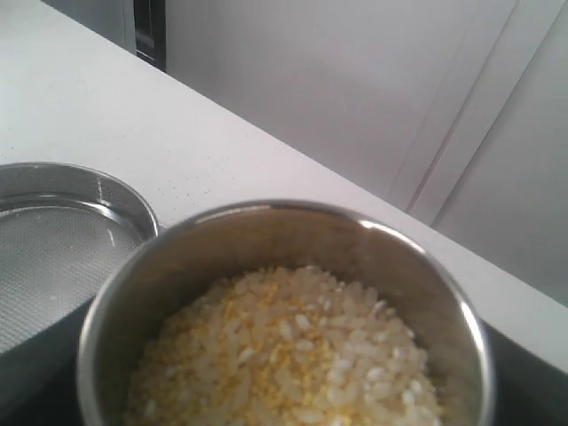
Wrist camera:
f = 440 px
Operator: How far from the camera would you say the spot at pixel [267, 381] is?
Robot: Close to 7.3 cm.
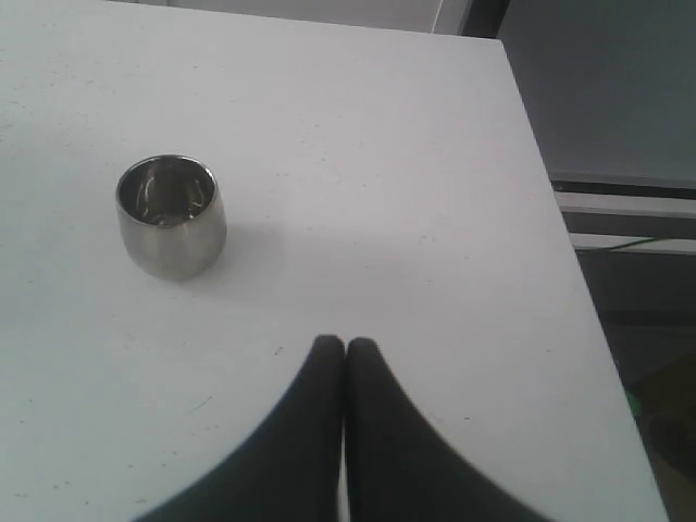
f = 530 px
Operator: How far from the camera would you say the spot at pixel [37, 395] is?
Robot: Close to 35.7 cm.
